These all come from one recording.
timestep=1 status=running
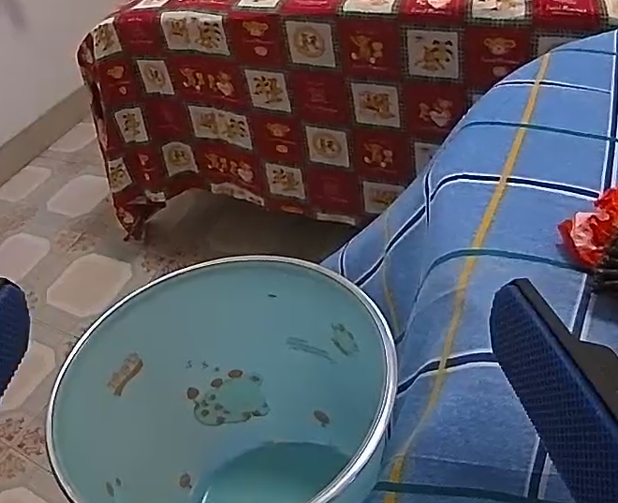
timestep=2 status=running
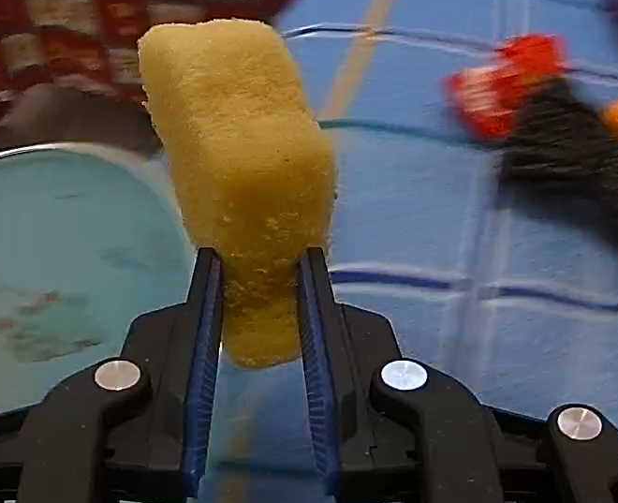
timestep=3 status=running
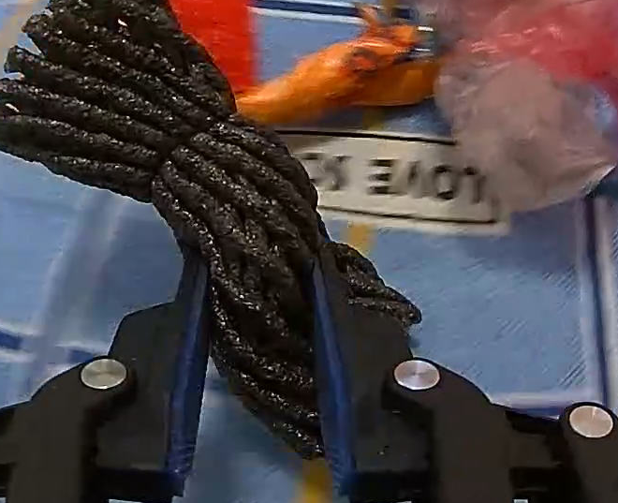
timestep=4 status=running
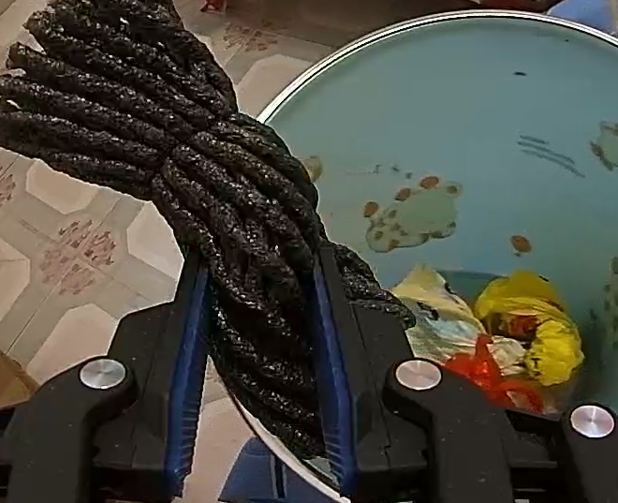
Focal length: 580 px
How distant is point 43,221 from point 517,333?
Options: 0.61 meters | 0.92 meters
0.92 meters
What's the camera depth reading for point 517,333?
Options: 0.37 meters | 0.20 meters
0.37 meters
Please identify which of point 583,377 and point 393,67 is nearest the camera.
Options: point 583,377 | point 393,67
point 393,67
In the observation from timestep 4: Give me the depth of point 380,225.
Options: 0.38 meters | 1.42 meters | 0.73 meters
0.38 meters
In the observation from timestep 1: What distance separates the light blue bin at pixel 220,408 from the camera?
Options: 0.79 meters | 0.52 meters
0.52 meters
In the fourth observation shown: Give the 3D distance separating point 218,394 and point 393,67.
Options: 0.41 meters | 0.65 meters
0.65 meters
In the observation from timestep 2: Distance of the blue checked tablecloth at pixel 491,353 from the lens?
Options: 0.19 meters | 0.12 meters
0.19 meters
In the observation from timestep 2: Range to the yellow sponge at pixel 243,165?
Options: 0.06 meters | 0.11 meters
0.11 meters
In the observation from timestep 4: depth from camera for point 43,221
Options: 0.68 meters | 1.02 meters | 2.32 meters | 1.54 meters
1.02 meters
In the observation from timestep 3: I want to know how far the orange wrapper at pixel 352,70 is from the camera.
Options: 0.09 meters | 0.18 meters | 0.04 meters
0.18 meters
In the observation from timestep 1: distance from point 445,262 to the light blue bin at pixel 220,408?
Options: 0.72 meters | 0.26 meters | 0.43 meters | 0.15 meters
0.26 meters
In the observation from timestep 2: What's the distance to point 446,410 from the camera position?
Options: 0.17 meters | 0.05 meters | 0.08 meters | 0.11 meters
0.08 meters
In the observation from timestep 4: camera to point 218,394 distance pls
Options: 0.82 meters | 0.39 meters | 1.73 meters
0.82 meters
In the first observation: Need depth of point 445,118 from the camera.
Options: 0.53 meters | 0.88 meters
0.88 meters
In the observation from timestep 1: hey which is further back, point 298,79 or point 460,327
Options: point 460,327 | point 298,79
point 298,79
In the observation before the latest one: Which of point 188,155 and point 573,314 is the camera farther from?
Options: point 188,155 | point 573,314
point 573,314
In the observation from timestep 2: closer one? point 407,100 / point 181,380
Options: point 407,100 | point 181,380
point 181,380
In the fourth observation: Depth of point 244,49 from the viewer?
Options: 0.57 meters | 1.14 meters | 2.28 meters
1.14 meters
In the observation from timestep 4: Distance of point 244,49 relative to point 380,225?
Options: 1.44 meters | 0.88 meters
0.88 meters
